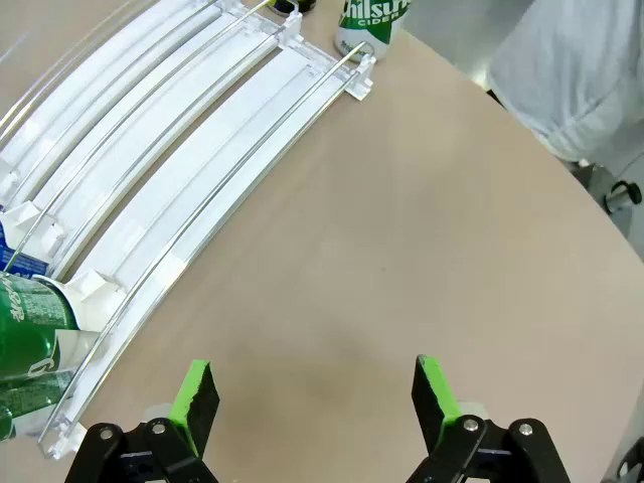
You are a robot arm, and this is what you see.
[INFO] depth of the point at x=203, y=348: 236 mm
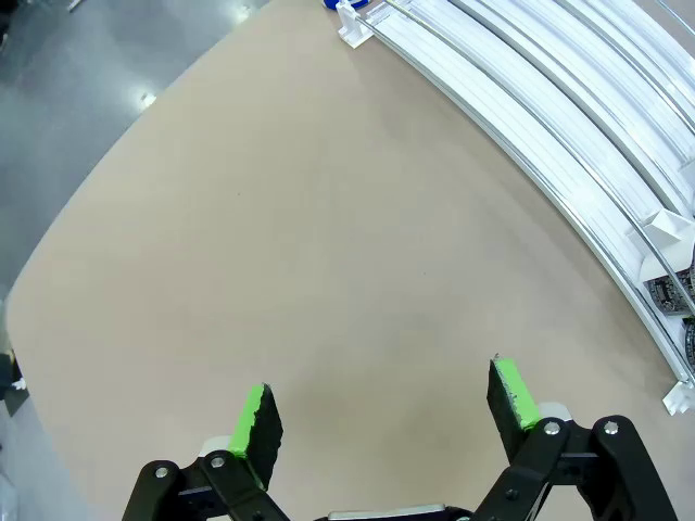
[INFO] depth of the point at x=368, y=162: 258 mm
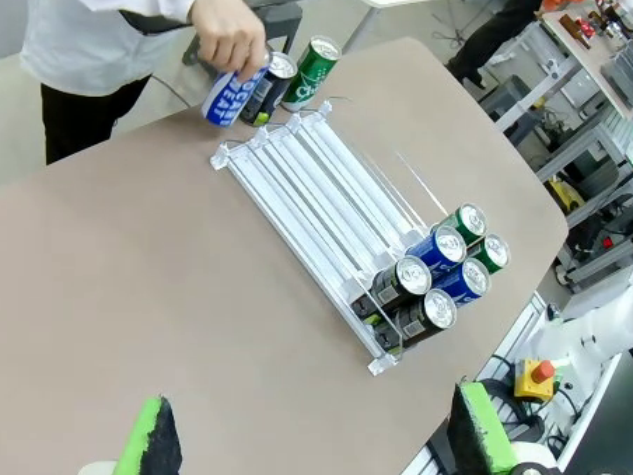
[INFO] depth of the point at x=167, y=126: 693 mm
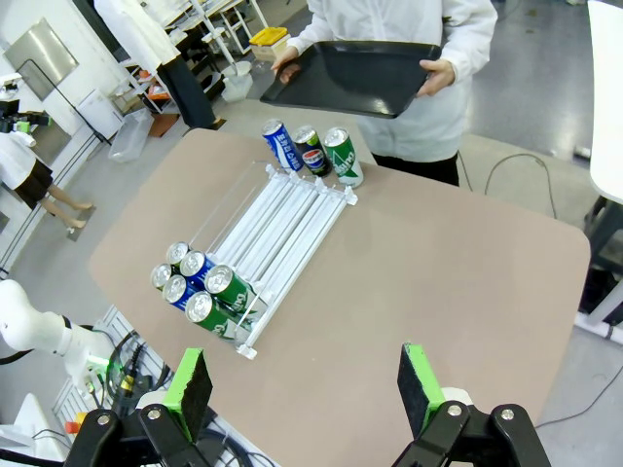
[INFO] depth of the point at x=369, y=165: 751 mm
